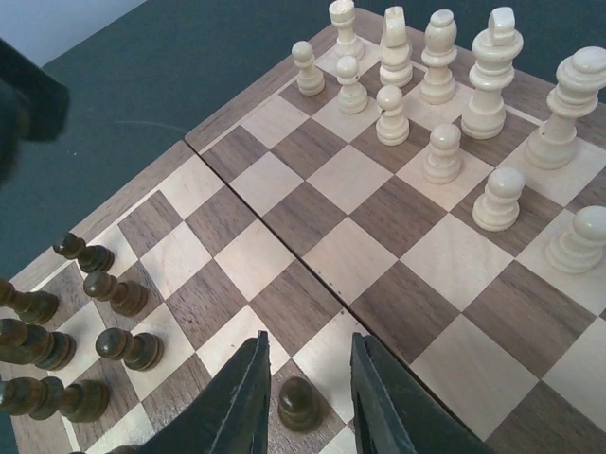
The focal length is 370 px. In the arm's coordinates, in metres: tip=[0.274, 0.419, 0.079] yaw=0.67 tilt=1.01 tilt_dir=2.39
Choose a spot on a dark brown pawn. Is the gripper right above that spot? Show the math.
Dark brown pawn: pixel (127, 297)
Going straight down, the gripper lands at: (338, 383)
Error right in the picture ≈ -0.092 m
Error up in the picture ≈ 0.037 m
Picture right, in the arm's axes = (cos(yaw), sin(yaw)) = (cos(0.67), sin(0.67)) = (0.784, 0.621)
Picture up, in the arm's axes = (-sin(yaw), cos(yaw)) = (-0.621, 0.784)
Move = error right × picture right + error up × picture up = -0.092 × (0.784, 0.621) + 0.037 × (-0.621, 0.784) = (-0.095, -0.028) m
New position = tip + move = (0.274, 0.419) + (-0.095, -0.028) = (0.179, 0.391) m
Length of the move = √((-0.095)² + (-0.028)²) = 0.099 m
Lined up (within 0.02 m)? 0.099 ≥ 0.02, so no
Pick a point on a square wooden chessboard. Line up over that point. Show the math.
Square wooden chessboard: pixel (304, 231)
Going straight down, the gripper lands at: (338, 383)
Error right in the picture ≈ -0.012 m
Error up in the picture ≈ 0.065 m
Picture right, in the arm's axes = (cos(yaw), sin(yaw)) = (cos(0.67), sin(0.67)) = (0.784, 0.621)
Picture up, in the arm's axes = (-sin(yaw), cos(yaw)) = (-0.621, 0.784)
Move = error right × picture right + error up × picture up = -0.012 × (0.784, 0.621) + 0.065 × (-0.621, 0.784) = (-0.050, 0.044) m
New position = tip + move = (0.274, 0.419) + (-0.050, 0.044) = (0.224, 0.463) m
Length of the move = √((-0.050)² + 0.044²) = 0.067 m
Already lined up (within 0.02 m)? 0.067 ≥ 0.02, so no
